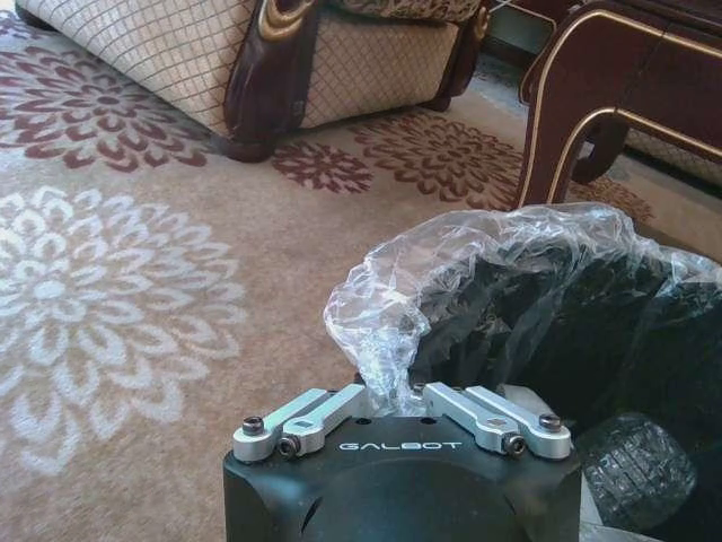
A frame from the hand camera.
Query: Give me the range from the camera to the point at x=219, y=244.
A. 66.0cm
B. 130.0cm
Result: A
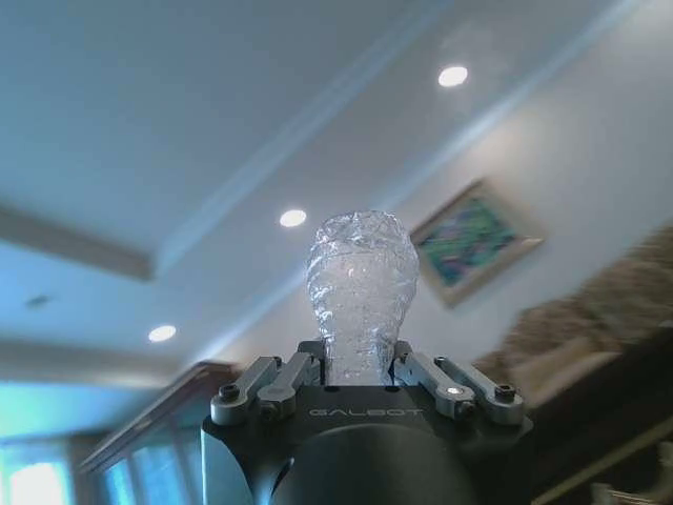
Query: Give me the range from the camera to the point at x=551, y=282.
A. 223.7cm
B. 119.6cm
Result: A
